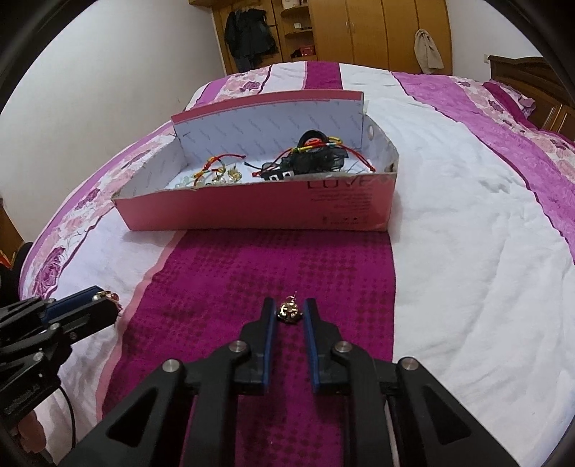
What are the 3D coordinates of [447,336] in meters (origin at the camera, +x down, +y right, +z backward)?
(0.049, 0.090, -0.093)

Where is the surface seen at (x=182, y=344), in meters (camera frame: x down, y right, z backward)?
(0.059, -0.065, -0.116)

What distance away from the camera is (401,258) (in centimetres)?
13.7

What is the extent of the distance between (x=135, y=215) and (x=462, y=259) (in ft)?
0.96

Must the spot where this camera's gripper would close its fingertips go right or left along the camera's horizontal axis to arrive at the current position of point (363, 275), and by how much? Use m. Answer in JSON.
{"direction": "right", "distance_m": 0.046}

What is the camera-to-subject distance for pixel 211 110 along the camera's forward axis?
0.24 meters

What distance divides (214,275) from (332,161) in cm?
12.5

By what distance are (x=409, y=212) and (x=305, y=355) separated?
5.55 inches

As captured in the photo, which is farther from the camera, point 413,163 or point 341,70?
point 341,70

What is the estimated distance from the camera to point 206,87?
985 millimetres

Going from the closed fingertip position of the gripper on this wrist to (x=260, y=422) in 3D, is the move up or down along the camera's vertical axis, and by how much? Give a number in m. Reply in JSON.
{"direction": "down", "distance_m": 0.050}

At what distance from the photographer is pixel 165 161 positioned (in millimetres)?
260

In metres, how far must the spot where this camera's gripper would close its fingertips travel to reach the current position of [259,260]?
0.04

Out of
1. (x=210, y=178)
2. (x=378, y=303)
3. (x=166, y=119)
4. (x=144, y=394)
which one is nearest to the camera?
(x=144, y=394)

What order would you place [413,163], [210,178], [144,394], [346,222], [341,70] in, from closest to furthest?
[144,394], [346,222], [413,163], [210,178], [341,70]

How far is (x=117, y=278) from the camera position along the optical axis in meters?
0.16

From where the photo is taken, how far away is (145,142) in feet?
1.89

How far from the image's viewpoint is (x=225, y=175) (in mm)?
250

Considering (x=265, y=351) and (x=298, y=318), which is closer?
(x=265, y=351)

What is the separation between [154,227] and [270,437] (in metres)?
0.21

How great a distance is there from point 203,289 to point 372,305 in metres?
0.11

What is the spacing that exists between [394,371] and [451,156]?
30.5cm

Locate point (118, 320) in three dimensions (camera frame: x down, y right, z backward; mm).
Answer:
(57, -136, -132)

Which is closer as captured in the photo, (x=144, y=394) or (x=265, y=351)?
(x=144, y=394)

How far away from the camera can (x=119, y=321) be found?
0.13 m

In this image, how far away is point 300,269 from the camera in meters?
0.14

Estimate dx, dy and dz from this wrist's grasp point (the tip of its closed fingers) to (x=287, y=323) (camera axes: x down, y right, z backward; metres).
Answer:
(0.005, -0.001, 0.010)
